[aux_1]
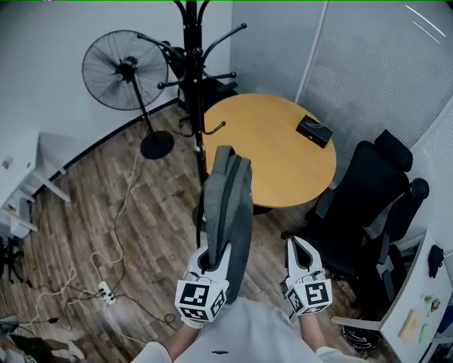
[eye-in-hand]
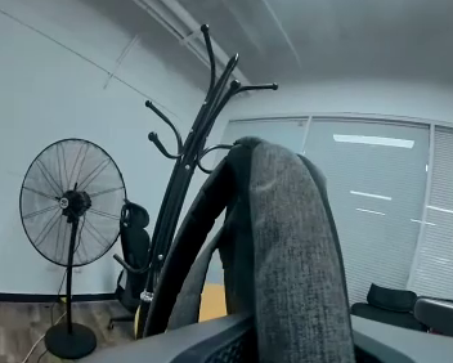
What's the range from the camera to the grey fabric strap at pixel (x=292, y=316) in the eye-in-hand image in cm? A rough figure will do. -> 6 cm
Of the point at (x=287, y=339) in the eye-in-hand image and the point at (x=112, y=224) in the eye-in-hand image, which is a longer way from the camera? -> the point at (x=112, y=224) in the eye-in-hand image
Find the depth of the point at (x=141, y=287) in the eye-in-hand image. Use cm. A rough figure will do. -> 130 cm
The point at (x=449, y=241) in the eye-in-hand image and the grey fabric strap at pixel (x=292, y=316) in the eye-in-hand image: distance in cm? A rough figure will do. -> 154 cm
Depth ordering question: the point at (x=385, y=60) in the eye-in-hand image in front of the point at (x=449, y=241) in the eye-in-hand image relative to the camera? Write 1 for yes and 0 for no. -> 0
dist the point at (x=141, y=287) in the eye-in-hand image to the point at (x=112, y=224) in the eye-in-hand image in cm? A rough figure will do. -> 51 cm
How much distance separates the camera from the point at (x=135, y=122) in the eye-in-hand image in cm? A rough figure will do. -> 185 cm
